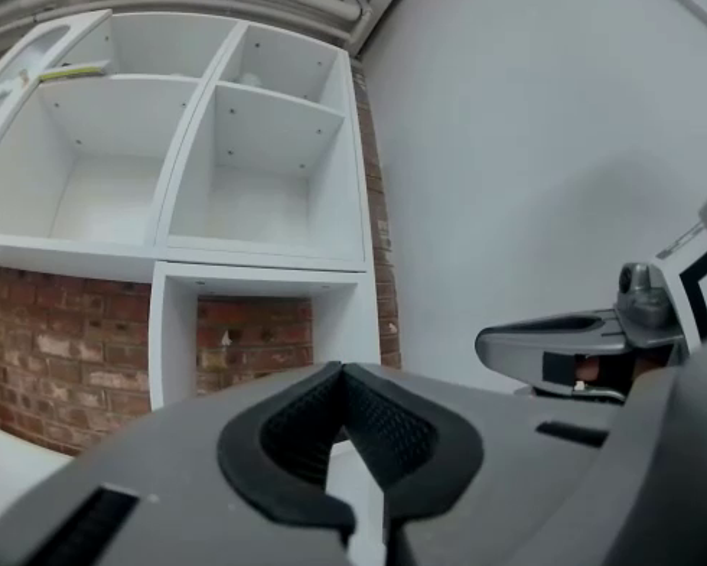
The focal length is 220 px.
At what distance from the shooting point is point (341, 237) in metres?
0.386

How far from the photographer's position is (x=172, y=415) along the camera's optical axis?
0.184 ft

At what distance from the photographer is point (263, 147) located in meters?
0.413

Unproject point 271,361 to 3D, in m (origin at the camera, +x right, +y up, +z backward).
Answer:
(-0.213, -0.212, -0.544)

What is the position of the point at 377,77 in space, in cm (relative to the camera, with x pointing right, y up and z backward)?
(13.8, 105.9, -84.4)

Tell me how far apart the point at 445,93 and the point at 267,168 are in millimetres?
629

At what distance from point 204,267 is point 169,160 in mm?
157

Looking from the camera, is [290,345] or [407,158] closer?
[290,345]

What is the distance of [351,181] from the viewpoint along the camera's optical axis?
362 millimetres

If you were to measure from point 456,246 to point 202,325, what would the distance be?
0.690 m

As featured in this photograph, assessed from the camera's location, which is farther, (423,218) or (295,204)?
(423,218)

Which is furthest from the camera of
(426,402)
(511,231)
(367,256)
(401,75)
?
(401,75)

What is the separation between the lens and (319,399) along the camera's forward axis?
0.314 ft

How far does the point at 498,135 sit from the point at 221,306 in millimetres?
830

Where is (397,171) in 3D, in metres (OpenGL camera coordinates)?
(0.171, 0.423, -0.756)

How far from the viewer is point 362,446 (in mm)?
96

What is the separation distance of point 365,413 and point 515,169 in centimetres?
58.2

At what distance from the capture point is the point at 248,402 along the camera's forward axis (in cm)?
7.5

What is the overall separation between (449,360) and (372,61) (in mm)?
1496

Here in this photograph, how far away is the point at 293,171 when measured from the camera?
515 millimetres

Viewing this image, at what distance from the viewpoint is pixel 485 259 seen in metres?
0.491

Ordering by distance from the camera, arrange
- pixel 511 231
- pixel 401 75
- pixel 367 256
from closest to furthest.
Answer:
pixel 367 256
pixel 511 231
pixel 401 75

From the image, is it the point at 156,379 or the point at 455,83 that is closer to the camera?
the point at 156,379
